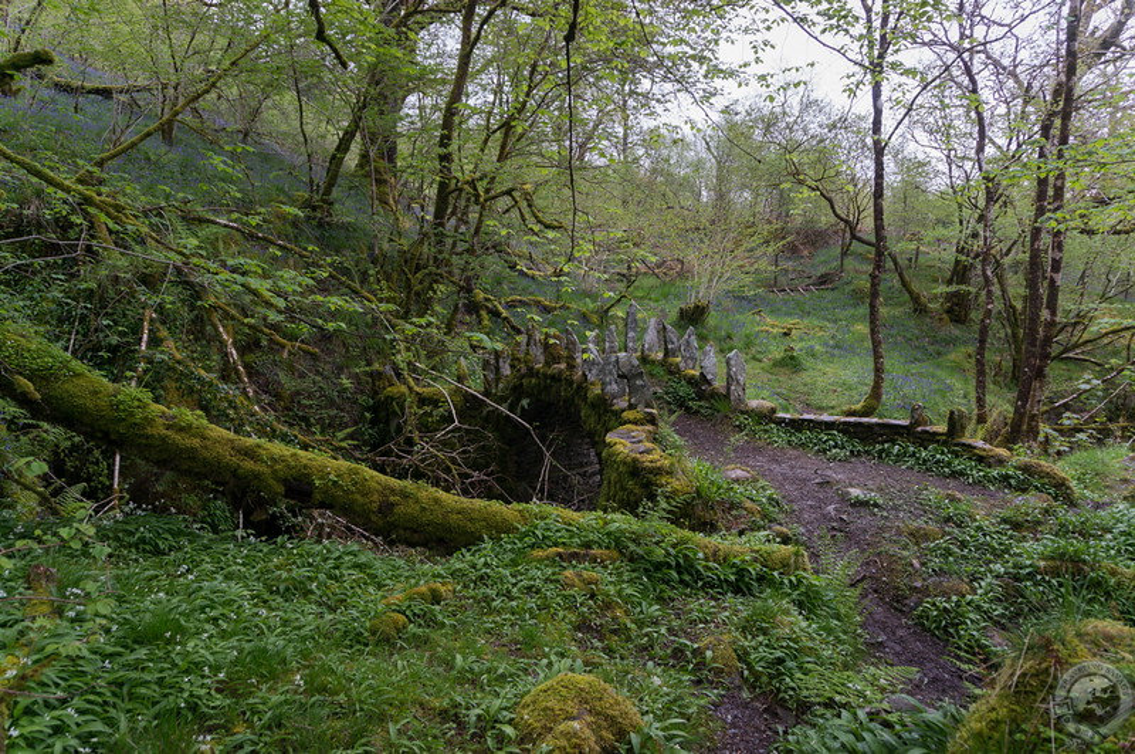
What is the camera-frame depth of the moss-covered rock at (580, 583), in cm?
376.3
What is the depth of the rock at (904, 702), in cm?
266.2
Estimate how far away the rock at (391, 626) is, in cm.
304.5
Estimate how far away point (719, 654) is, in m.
3.177
